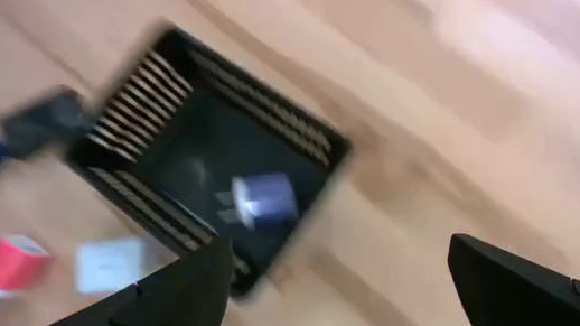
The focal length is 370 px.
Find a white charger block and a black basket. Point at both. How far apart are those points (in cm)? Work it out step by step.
White charger block: pixel (114, 261), depth ≈ 24.5 cm
Black basket: pixel (195, 128), depth ≈ 27.9 cm
Offset in the image plane ≈ 10.6 cm
Depth offset = 27.9 − 24.5 = 3.4 cm
Total distance = √(offset in the image plane² + depth offset²) = √(10.6² + 3.4²) = 11.1 cm
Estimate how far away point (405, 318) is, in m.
0.24
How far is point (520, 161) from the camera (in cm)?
25.4
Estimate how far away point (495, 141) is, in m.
0.26
